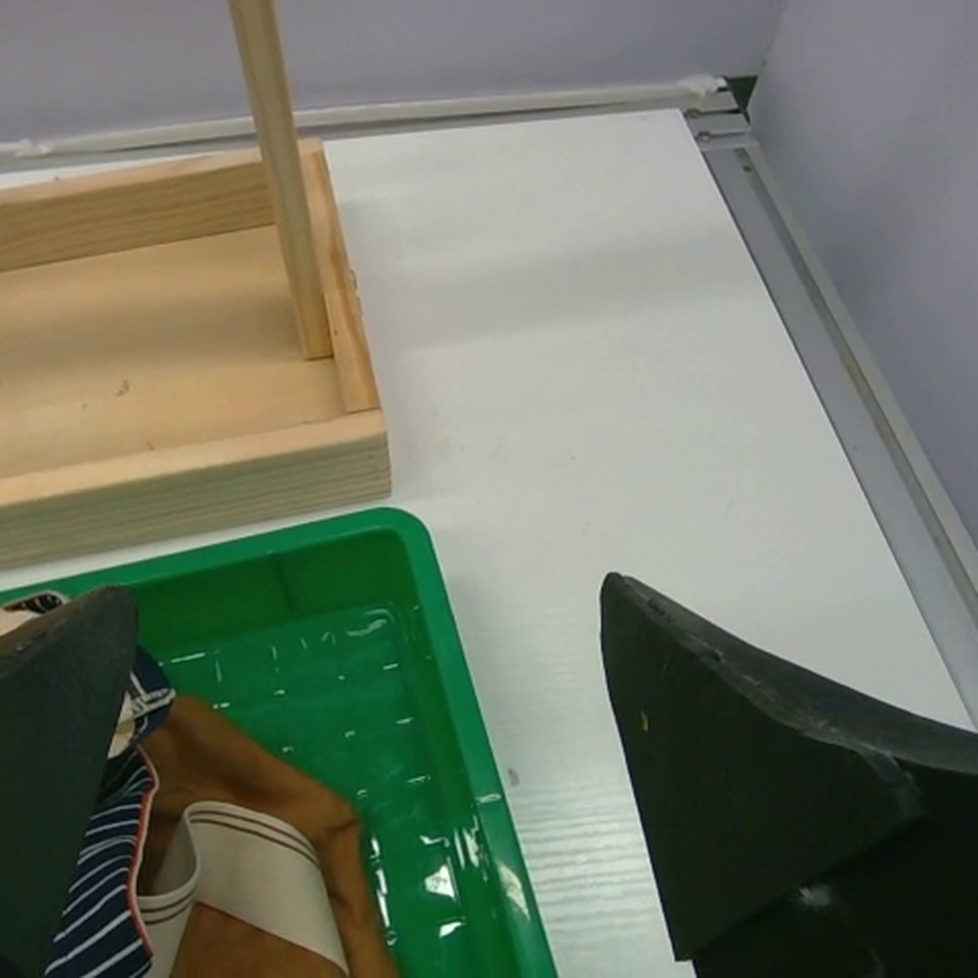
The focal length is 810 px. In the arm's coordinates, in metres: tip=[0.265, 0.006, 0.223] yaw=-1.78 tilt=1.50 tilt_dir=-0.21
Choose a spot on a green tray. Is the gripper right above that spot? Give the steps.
Green tray: pixel (314, 630)
Where the gripper would land: (418, 850)
Gap right in the image ~ -0.044 m
Gap up in the image ~ 0.093 m
Image right, in the arm's axes = (cos(yaw), sin(yaw)) = (cos(-1.78), sin(-1.78)) = (-0.208, -0.978)
Image up, in the arm's axes = (-sin(yaw), cos(yaw)) = (0.978, -0.208)
Move = gap right * image right + gap up * image up = -0.044 * (-0.208, -0.978) + 0.093 * (0.978, -0.208) = (0.100, 0.024) m
Goal = tip + move = (0.265, 0.006) + (0.100, 0.024) = (0.365, 0.030) m
Length of the move = sqrt(0.100**2 + 0.024**2) = 0.103 m
Lined up (within 0.02 m)? 0.103 >= 0.02, so no
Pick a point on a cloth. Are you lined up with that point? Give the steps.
Cloth: pixel (206, 758)
Where the gripper would land: (418, 850)
Gap right in the image ~ -0.082 m
Gap up in the image ~ 0.031 m
Image right, in the arm's axes = (cos(yaw), sin(yaw)) = (cos(-1.78), sin(-1.78)) = (-0.208, -0.978)
Image up, in the arm's axes = (-sin(yaw), cos(yaw)) = (0.978, -0.208)
Move = gap right * image right + gap up * image up = -0.082 * (-0.208, -0.978) + 0.031 * (0.978, -0.208) = (0.047, 0.074) m
Goal = tip + move = (0.265, 0.006) + (0.047, 0.074) = (0.312, 0.080) m
Length of the move = sqrt(0.047**2 + 0.074**2) = 0.088 m
Lined up (within 0.02 m)? 0.088 >= 0.02, so no
